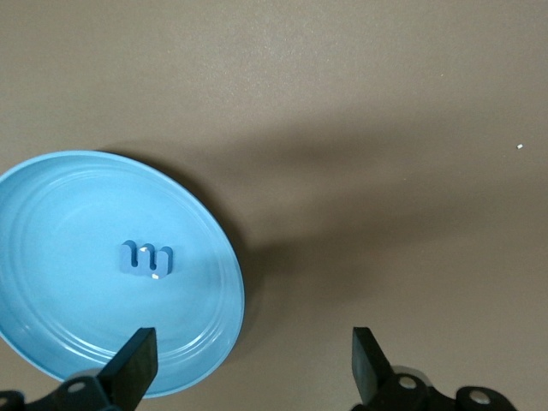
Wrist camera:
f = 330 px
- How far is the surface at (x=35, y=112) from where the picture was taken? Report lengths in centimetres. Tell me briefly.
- I'd estimate 22.3 cm.
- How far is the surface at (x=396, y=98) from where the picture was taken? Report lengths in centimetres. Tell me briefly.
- I'd estimate 21.0 cm.
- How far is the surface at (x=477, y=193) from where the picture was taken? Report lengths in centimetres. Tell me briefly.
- I'd estimate 22.6 cm.
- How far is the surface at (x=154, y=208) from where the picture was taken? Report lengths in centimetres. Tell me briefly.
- I'd estimate 23.3 cm.
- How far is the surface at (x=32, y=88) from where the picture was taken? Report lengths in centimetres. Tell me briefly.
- I'd estimate 21.8 cm.
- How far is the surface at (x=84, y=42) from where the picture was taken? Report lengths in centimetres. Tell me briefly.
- I'd estimate 20.8 cm.
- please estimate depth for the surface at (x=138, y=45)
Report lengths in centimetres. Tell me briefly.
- Estimated at 20.7 cm.
